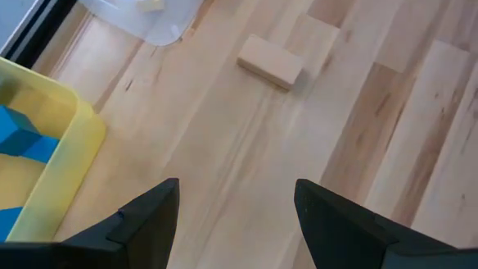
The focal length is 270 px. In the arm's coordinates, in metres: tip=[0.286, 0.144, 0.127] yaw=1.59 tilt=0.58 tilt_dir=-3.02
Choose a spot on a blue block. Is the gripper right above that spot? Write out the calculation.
Blue block: pixel (40, 152)
Spot straight below the gripper: (239, 200)
Gap right in the image: about -0.186 m
Gap up in the image: about 0.045 m
Image right, in the arm's axes = (cos(yaw), sin(yaw)) = (cos(1.59), sin(1.59)) = (-0.019, 1.000)
Image up, in the arm's axes = (-sin(yaw), cos(yaw)) = (-1.000, -0.019)
Move = gap right * image right + gap up * image up = -0.186 * (-0.019, 1.000) + 0.045 * (-1.000, -0.019) = (-0.041, -0.187) m
Target = tip + move = (0.286, 0.144) + (-0.041, -0.187) = (0.245, -0.043) m
Length of the move = sqrt((-0.041)^2 + (-0.187)^2) = 0.191 m
Lined up (within 0.02 m)? 0.191 >= 0.02, so no
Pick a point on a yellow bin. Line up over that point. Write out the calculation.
Yellow bin: pixel (2, 181)
Spot straight below the gripper: (239, 200)
Gap right in the image: about -0.234 m
Gap up in the image: about 0.018 m
Image right, in the arm's axes = (cos(yaw), sin(yaw)) = (cos(1.59), sin(1.59)) = (-0.019, 1.000)
Image up, in the arm's axes = (-sin(yaw), cos(yaw)) = (-1.000, -0.019)
Move = gap right * image right + gap up * image up = -0.234 * (-0.019, 1.000) + 0.018 * (-1.000, -0.019) = (-0.014, -0.234) m
Target = tip + move = (0.286, 0.144) + (-0.014, -0.234) = (0.272, -0.090) m
Length of the move = sqrt((-0.014)^2 + (-0.234)^2) = 0.234 m
Lined up before the move (within 0.02 m)? 0.234 >= 0.02, so no
